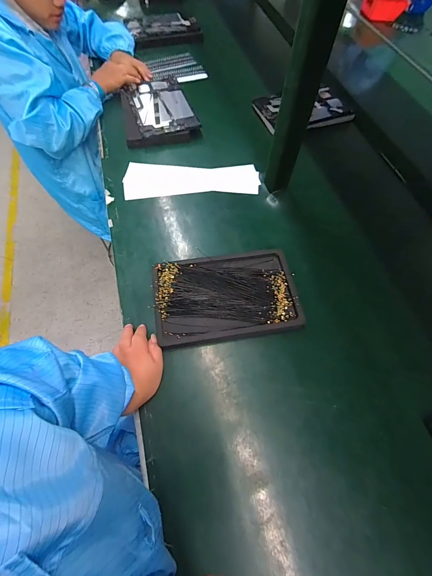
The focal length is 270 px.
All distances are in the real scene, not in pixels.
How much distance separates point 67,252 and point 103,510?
1429 millimetres

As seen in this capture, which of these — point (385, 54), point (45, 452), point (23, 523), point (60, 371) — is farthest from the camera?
point (385, 54)

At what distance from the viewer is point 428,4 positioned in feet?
3.497

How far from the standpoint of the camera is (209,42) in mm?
936

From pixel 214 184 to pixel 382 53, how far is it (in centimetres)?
154.5

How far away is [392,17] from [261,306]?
1.370m

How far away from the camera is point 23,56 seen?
0.591 meters

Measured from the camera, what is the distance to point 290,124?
469mm

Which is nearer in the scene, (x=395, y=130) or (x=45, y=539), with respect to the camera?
(x=45, y=539)

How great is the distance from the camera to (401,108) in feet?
5.119

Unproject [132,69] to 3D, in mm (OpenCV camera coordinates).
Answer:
(-226, -594, 738)

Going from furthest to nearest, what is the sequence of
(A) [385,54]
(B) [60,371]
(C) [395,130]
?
(C) [395,130]
(A) [385,54]
(B) [60,371]

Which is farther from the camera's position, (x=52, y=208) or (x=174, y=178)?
(x=52, y=208)

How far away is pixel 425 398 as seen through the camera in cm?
42.6

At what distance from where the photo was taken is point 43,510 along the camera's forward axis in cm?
16.2

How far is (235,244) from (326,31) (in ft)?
1.106

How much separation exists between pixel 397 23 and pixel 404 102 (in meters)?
0.571

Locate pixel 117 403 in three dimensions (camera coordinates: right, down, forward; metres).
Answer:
(-0.123, 0.144, 0.339)

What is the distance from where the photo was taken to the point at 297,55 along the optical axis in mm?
395

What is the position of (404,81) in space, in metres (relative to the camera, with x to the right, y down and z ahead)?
(1.024, -1.118, 1.475)

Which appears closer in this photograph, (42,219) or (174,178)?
(174,178)

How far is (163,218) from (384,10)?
4.172 ft

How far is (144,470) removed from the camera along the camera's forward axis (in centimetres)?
37.3
